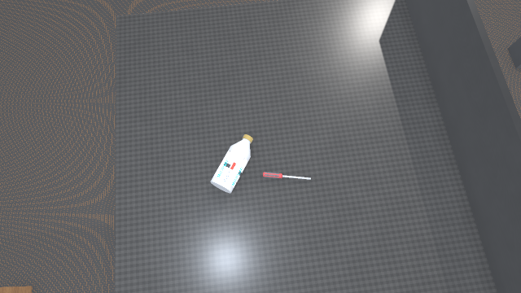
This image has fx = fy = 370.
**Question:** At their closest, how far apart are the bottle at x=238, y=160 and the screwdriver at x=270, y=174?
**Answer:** ~5.5 centimetres.

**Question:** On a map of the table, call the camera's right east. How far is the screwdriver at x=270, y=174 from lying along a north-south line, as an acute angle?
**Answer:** ~85°.

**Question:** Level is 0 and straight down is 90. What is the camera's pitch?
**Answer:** ~70°.

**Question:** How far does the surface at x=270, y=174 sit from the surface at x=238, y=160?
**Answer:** ~10.9 centimetres.

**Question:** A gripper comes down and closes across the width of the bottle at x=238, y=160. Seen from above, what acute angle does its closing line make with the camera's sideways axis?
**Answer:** ~26°.

